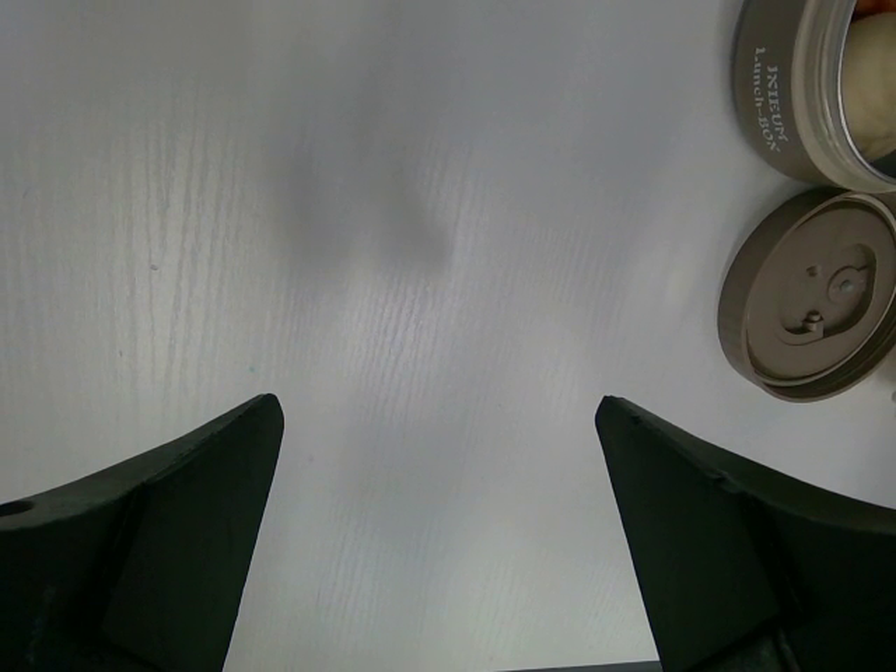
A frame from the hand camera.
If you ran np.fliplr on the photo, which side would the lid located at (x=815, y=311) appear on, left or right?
left
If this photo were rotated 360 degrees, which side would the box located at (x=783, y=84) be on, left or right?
right
